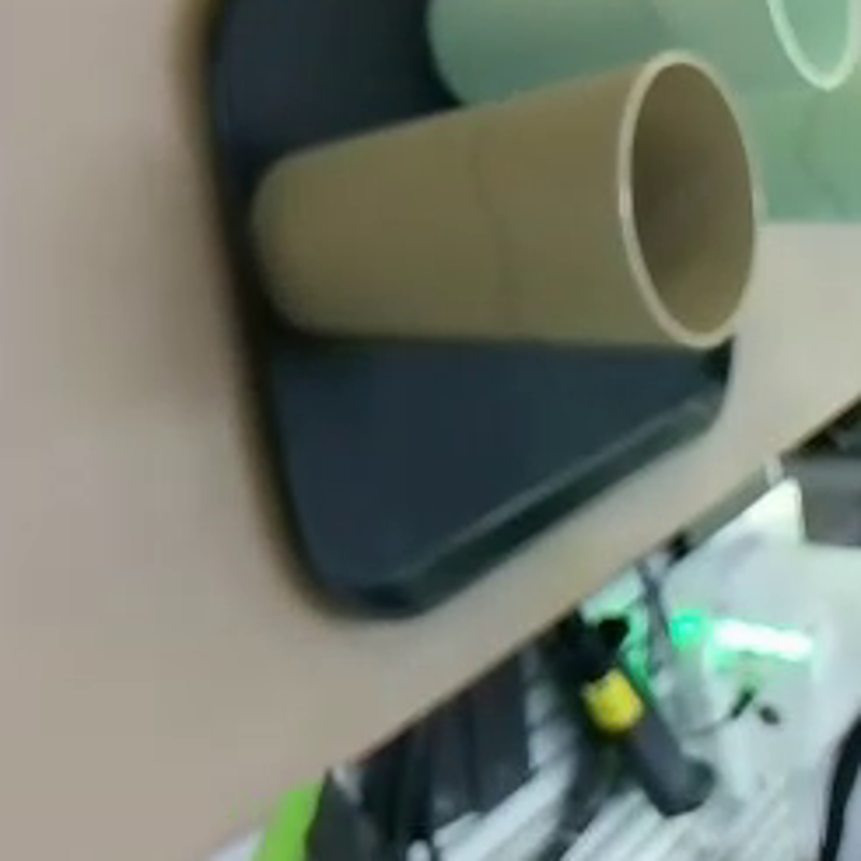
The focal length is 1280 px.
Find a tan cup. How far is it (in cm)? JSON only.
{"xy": [575, 215], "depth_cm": 34.7}
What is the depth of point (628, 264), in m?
0.342
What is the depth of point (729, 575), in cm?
98.2
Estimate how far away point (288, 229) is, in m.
0.419
